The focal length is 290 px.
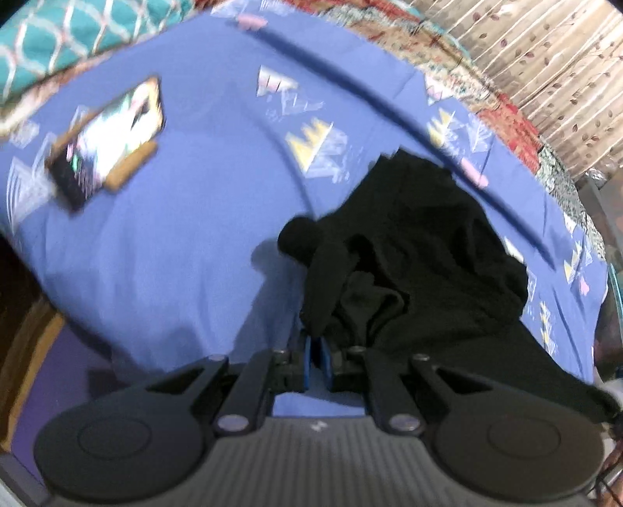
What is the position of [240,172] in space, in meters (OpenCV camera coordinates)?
(-0.089, -0.106, 0.308)

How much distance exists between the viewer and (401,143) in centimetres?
50.3

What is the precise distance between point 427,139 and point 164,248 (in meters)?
0.524

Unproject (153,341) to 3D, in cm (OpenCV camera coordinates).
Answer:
(-13.2, 5.9, 19.8)

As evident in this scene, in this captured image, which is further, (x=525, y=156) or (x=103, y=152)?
(x=525, y=156)

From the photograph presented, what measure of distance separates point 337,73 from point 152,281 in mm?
520

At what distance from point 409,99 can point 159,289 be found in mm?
580

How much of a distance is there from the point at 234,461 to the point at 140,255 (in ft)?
0.766

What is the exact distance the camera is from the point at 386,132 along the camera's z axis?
49.8 centimetres

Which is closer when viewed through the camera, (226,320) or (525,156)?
(226,320)

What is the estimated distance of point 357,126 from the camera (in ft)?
1.515

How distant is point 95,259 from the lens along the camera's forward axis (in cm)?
20.4

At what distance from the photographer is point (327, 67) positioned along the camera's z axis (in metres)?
0.489

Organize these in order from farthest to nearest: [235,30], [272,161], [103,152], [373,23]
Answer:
[373,23] → [235,30] → [272,161] → [103,152]

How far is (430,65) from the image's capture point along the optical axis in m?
0.544

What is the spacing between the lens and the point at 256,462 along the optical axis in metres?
0.046

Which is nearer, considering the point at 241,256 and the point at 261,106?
the point at 241,256

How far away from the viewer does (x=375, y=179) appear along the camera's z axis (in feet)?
1.257

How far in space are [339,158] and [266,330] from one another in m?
0.269

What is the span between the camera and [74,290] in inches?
7.44

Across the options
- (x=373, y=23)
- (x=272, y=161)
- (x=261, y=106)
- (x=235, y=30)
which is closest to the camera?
(x=272, y=161)

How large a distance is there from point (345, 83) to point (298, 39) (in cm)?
15.1

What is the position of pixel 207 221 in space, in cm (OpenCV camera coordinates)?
(-11.0, -4.5, 26.9)
